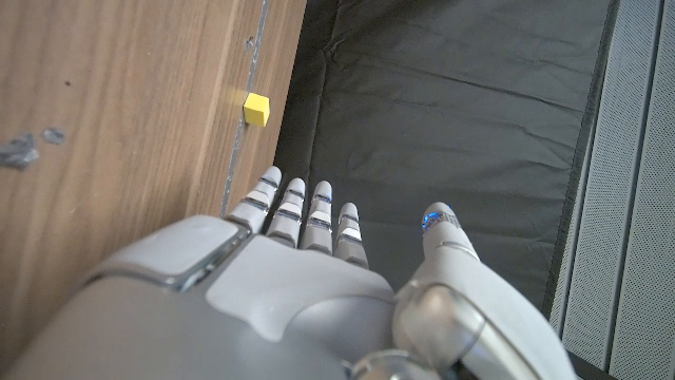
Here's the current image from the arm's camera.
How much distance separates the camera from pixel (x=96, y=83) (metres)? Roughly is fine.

0.11 m

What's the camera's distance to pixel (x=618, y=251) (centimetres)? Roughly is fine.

108 cm

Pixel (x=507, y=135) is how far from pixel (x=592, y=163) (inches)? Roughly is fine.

38 in

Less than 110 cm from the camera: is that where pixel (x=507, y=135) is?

yes

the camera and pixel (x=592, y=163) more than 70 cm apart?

yes

